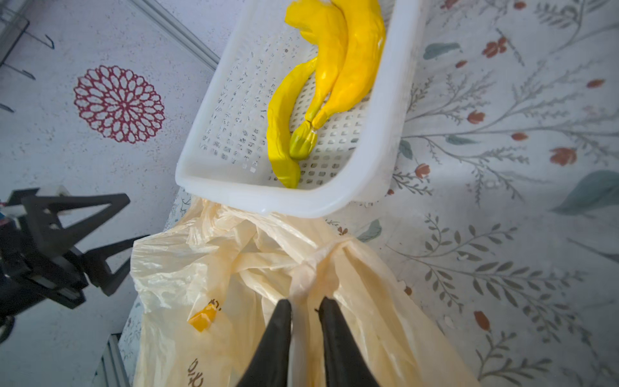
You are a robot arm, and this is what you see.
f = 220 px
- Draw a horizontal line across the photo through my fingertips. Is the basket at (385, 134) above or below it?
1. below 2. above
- 2. above
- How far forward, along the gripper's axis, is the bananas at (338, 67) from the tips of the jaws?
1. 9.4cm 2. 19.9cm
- 2. 19.9cm
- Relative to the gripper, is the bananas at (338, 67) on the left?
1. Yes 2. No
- 2. No
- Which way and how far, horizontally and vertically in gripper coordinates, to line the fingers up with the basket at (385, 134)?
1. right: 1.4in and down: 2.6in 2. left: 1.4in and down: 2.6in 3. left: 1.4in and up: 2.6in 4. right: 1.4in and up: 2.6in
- 4. right: 1.4in and up: 2.6in
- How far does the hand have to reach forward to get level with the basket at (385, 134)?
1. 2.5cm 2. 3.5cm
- 2. 3.5cm
